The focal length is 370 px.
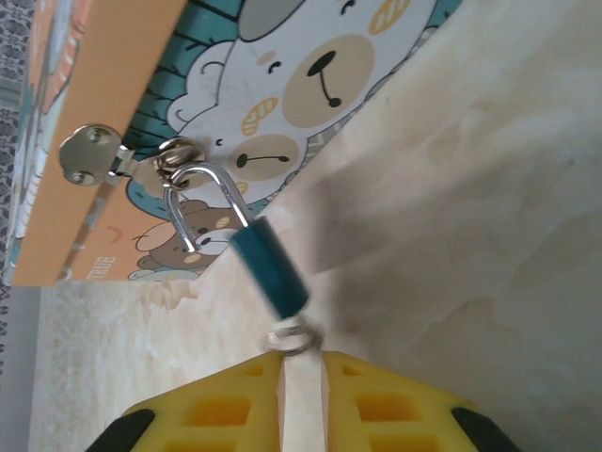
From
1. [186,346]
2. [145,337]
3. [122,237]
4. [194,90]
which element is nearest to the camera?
[194,90]

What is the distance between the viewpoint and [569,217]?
0.07m

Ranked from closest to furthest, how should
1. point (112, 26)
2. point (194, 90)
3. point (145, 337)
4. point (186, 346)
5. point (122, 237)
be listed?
1. point (112, 26)
2. point (194, 90)
3. point (122, 237)
4. point (186, 346)
5. point (145, 337)

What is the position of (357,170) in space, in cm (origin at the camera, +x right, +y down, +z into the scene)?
(1.7, -1.7, 10.9)

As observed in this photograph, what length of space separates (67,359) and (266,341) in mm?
358

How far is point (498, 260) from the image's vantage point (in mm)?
77

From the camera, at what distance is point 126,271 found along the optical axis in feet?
0.51

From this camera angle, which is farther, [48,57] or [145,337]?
[145,337]

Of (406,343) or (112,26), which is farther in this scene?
(406,343)

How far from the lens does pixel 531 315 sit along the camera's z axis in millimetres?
72

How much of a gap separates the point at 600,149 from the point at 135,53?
0.09 m

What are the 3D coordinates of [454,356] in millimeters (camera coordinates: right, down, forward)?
(34, 28, 82)

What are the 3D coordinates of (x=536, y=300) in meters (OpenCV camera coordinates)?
(0.046, 0.014, 0.071)

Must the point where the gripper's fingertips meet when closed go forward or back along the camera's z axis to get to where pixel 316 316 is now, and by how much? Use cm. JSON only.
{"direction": "forward", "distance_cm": 2.3}

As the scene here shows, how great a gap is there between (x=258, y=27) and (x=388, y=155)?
0.05 metres

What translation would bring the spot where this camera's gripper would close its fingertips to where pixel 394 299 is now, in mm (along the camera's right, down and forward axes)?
(23, -17, 2)

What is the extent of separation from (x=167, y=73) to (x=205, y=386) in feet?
0.22

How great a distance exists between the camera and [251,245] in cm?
8.6

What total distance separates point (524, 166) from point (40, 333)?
25.71 inches

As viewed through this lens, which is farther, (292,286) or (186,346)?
(186,346)

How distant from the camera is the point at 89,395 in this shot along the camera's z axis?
30.5 centimetres

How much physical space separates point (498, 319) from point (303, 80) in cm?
7.3

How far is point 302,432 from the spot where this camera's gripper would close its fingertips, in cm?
3.6

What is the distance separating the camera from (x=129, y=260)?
0.484 feet

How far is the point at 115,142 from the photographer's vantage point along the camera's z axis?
9.0 cm

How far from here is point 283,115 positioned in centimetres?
10.4

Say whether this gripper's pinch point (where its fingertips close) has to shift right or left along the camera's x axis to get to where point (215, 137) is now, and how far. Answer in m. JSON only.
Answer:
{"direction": "left", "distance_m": 0.024}
